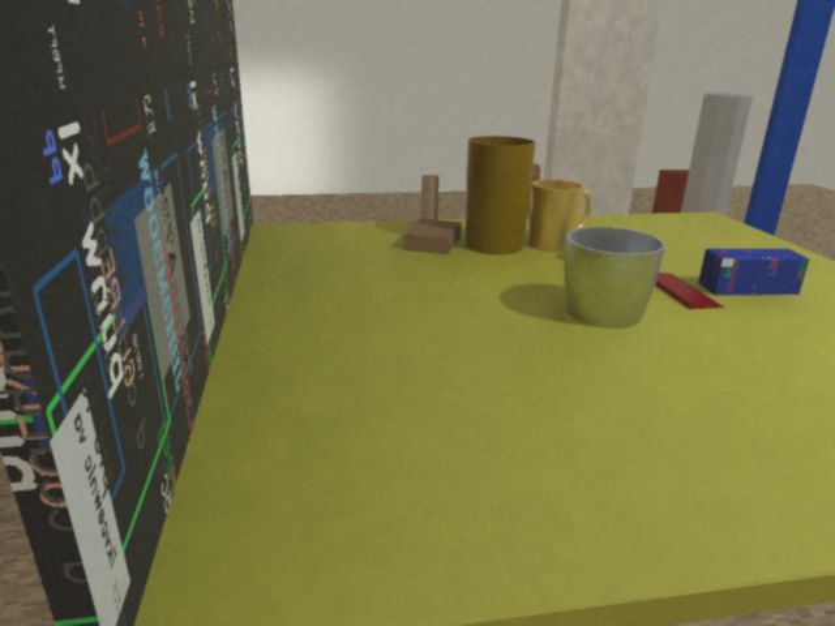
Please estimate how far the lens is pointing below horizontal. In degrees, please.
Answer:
24°
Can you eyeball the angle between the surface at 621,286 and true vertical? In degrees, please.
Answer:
5°
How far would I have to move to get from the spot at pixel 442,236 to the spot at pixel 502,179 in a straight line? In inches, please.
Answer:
5.2 in
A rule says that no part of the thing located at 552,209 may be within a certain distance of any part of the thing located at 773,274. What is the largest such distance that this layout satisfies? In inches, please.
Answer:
8.3 in
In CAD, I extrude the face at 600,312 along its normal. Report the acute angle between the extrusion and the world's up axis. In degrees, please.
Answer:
80°
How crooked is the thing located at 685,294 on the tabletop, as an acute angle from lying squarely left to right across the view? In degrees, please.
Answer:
81°
